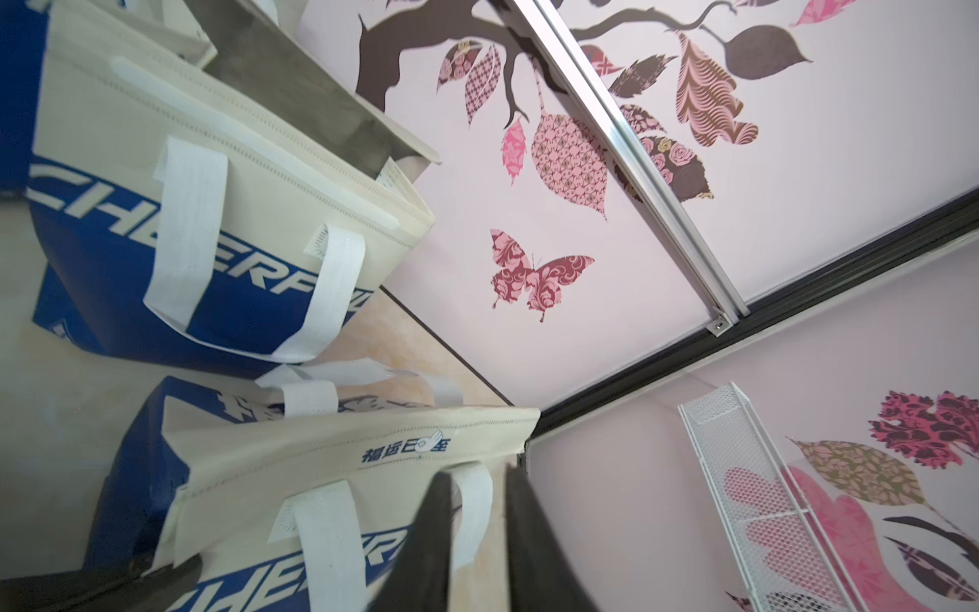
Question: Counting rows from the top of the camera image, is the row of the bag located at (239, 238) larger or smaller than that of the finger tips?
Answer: Smaller

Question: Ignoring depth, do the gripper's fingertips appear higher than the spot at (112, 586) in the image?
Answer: Yes

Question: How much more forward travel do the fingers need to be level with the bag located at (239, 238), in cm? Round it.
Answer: Approximately 16 cm

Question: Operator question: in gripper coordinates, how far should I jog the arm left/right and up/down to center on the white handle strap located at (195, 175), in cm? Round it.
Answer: Left by 15 cm; up by 6 cm

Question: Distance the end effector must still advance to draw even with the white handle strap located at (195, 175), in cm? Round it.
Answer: Approximately 13 cm

